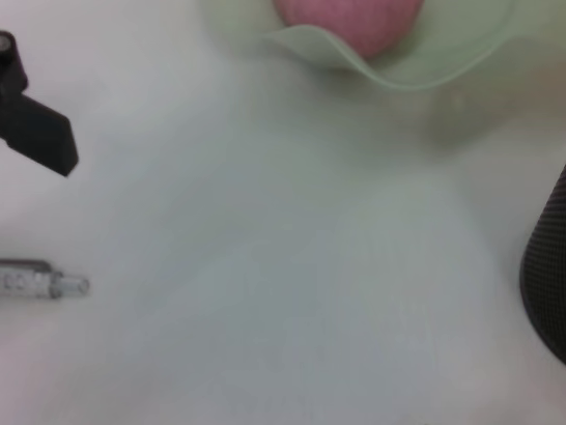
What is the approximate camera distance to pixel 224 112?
0.291m

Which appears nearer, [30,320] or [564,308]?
[564,308]

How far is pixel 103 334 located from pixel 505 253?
0.157 m

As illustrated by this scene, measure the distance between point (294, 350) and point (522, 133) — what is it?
135 millimetres

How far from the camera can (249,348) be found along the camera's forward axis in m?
0.233

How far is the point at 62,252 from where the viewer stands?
263mm

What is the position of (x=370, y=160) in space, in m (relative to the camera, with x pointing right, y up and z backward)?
(0.038, 0.023, -0.269)

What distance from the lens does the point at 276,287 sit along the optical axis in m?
0.245

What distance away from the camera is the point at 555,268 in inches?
7.68

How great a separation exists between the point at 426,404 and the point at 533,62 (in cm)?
16.4

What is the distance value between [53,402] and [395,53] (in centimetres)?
20.5

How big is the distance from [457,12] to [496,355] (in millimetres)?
166

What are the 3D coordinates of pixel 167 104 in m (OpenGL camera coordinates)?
(-0.054, 0.051, -0.298)

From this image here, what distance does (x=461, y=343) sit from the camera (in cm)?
22.5

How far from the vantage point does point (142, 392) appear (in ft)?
0.755

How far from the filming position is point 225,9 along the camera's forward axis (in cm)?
32.5

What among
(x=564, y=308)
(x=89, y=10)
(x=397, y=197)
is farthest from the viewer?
(x=89, y=10)

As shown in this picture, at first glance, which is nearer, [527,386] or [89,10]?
[527,386]

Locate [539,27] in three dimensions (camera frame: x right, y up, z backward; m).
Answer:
(0.119, 0.086, -0.292)

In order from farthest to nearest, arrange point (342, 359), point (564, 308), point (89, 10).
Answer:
point (89, 10) > point (342, 359) > point (564, 308)

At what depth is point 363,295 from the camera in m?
0.239

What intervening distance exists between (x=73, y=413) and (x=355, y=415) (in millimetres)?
101

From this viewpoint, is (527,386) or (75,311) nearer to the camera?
(527,386)
